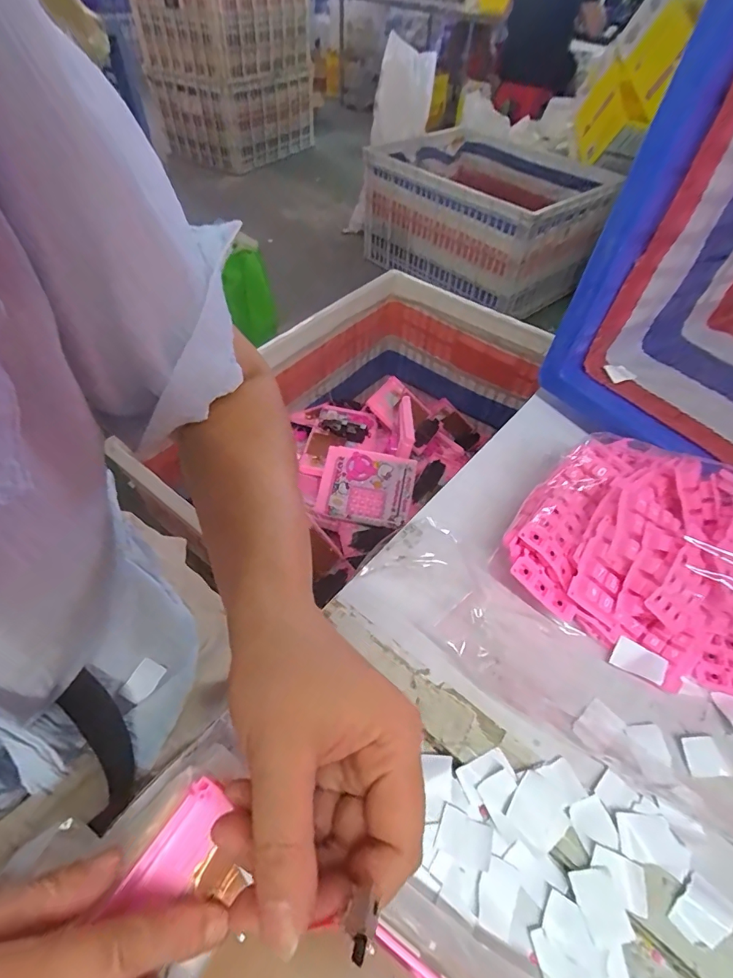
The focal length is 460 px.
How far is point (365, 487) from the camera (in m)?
0.80
